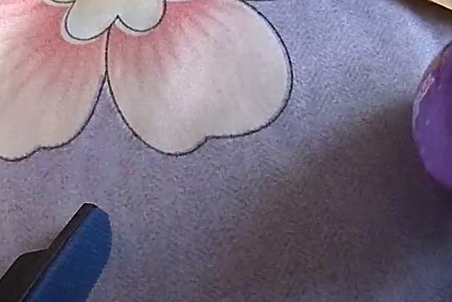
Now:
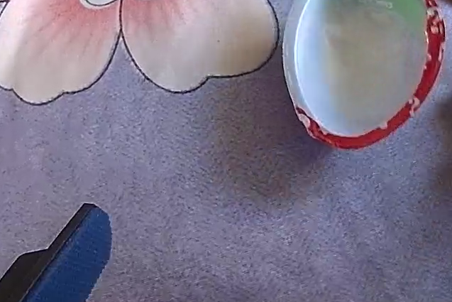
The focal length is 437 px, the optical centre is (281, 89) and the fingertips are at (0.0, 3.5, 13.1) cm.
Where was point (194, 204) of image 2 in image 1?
[189, 292]
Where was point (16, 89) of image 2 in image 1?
out of view
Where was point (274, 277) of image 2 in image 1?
out of view
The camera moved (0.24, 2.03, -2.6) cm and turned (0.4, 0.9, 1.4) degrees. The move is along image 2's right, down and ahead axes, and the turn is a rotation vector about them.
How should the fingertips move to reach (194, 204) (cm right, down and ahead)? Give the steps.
In image 1: (189, 292)
Lens distortion: too large to triangulate
Estimated depth ≈ 13.4 cm
Right of the camera ≈ -2.8 cm
Down from the camera ≈ 3.6 cm
Offset = (right, down, depth) − fingertips = (-2.8, 3.6, 13.4) − (0.0, 3.5, 13.1) = (-2.8, 0.1, 0.3) cm
Would closing now pinch that exact spot? maybe
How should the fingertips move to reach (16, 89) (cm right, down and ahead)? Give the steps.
In image 1: out of view, so can't triangulate
Estimated depth ≈ 14.5 cm
Right of the camera ≈ -10.1 cm
Down from the camera ≈ 0.0 cm
Offset = (right, down, depth) − fingertips = (-10.1, 0.0, 14.5) − (0.0, 3.5, 13.1) = (-10.1, -3.5, 1.4) cm
Would closing now pinch that exact spot? no
